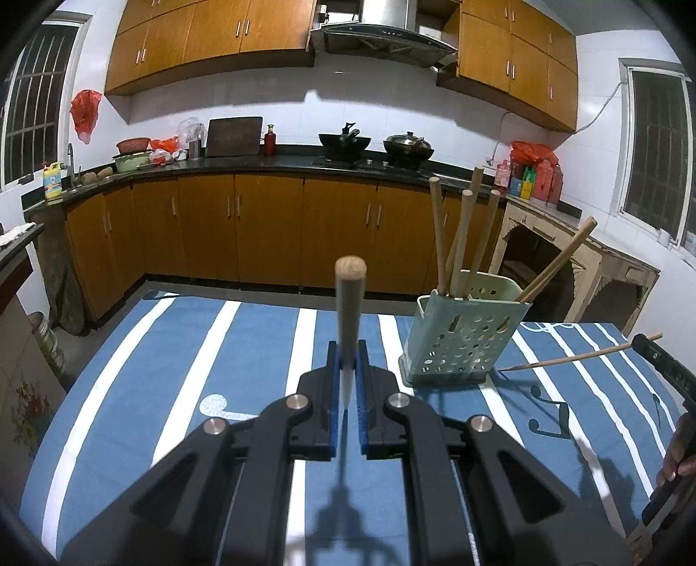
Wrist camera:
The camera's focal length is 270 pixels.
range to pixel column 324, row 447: 6.5 cm
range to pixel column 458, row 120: 159.2 cm
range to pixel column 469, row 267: 155.6 cm
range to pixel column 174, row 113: 144.3 cm
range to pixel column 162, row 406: 23.3 cm
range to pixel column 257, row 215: 136.0 cm
